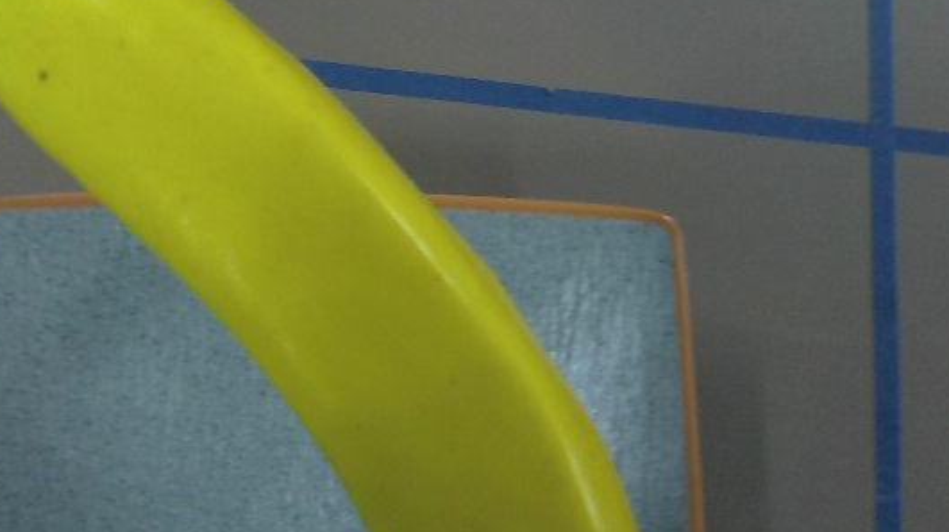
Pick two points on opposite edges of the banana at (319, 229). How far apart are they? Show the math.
Real span ≈ 3.6 cm
Edges: (215, 313), (397, 168)
Span in the image = √((397 - 215)² + (313 - 168)²) = 233 px
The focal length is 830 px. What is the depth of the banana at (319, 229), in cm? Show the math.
Distance = focal length × real span / span in the image = 830 × 3.6 / 233 = 12.8 cm
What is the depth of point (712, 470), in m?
0.307
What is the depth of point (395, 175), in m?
0.126
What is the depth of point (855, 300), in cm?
32.2
